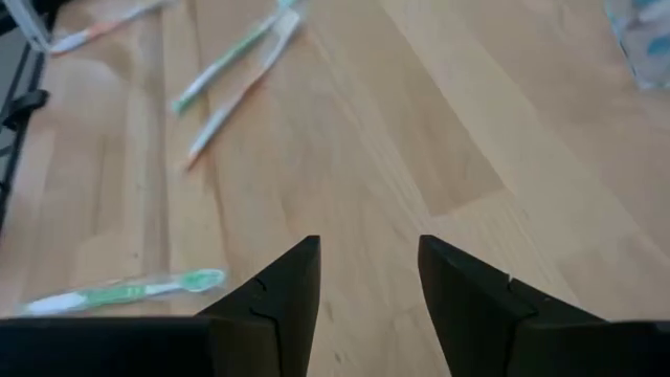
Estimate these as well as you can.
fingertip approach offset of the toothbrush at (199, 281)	4 inches.
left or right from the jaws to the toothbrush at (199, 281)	Left.
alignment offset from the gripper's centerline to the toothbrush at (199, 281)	Left 4 inches / down 3 inches.
